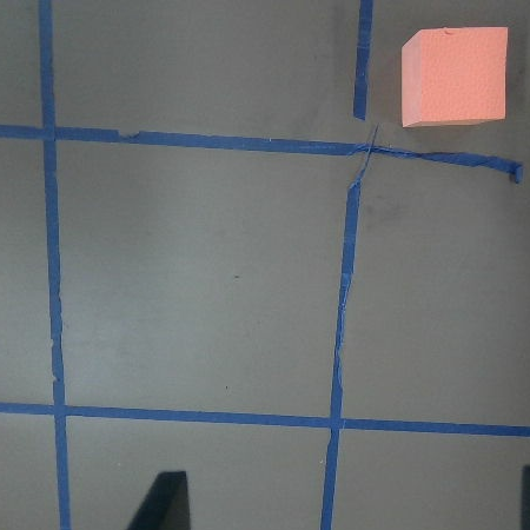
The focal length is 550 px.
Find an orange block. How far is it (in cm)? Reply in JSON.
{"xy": [454, 65], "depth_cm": 36.5}
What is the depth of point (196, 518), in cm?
51.0
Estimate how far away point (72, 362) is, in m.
0.47
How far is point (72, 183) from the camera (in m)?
0.44
